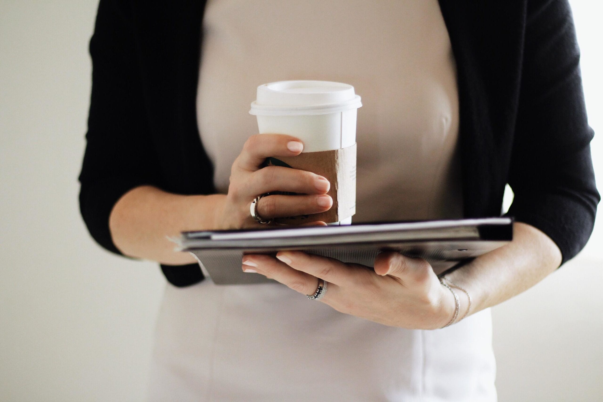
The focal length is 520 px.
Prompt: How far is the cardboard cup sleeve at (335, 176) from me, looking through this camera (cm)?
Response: 45.9

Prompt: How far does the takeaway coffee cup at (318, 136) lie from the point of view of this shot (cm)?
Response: 44.6

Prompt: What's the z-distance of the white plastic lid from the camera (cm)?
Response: 43.3

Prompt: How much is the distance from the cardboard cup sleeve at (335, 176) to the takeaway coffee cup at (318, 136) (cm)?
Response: 3.9

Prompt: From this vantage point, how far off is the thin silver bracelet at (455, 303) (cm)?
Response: 52.4

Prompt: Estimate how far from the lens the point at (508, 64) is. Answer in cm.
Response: 61.0

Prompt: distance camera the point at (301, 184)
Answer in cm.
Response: 43.6

